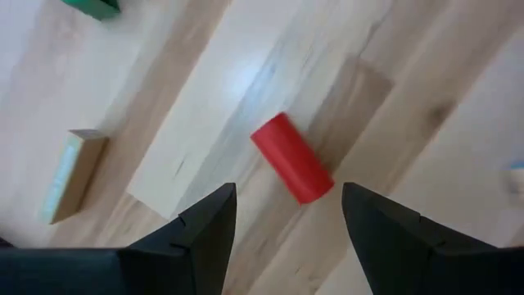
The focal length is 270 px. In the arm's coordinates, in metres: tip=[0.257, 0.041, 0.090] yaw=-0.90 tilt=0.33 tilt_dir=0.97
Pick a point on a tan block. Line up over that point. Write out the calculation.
Tan block: at (73, 174)
Where the gripper would land: (290, 176)
Offset right in the image ≈ -0.167 m
Offset up in the image ≈ -0.001 m
Image right, in the arm's axes = (cos(yaw), sin(yaw)) = (cos(-0.90), sin(-0.90)) = (0.622, -0.783)
Image up, in the arm's axes = (-sin(yaw), cos(yaw)) = (0.783, 0.622)
Move = offset right · image right + offset up · image up = -0.167 · (0.622, -0.783) + (-0.001) · (0.783, 0.622) = (-0.105, 0.130) m
Goal = tip + move = (0.257, 0.041) + (-0.105, 0.130) = (0.152, 0.171) m
Length of the move = √((-0.105)² + 0.130²) = 0.167 m
Lined up before moving (within 0.02 m)? 0.167 ≥ 0.02, so no
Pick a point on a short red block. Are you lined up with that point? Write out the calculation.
Short red block: at (291, 157)
Where the gripper would land: (290, 176)
Offset right in the image ≈ 0.001 m
Offset up in the image ≈ 0.012 m
Image right, in the arm's axes = (cos(yaw), sin(yaw)) = (cos(-0.90), sin(-0.90)) = (0.622, -0.783)
Image up, in the arm's axes = (-sin(yaw), cos(yaw)) = (0.783, 0.622)
Move = offset right · image right + offset up · image up = 0.001 · (0.622, -0.783) + 0.012 · (0.783, 0.622) = (0.010, 0.007) m
Goal = tip + move = (0.257, 0.041) + (0.010, 0.007) = (0.267, 0.048) m
Length of the move = √(0.010² + 0.007²) = 0.012 m
Lined up (within 0.02 m)? 0.012 < 0.02, so yes
